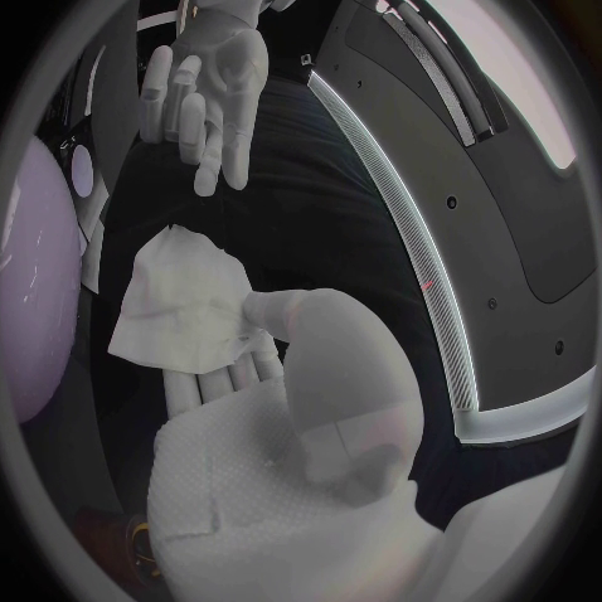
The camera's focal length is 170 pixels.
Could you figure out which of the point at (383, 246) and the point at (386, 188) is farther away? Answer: the point at (386, 188)
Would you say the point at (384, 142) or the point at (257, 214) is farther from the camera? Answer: the point at (384, 142)
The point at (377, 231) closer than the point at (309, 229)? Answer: no
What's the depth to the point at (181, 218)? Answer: roughly 57.8cm
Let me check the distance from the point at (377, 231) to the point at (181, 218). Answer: roughly 107.6cm
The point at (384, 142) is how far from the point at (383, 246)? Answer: roughly 95.6cm
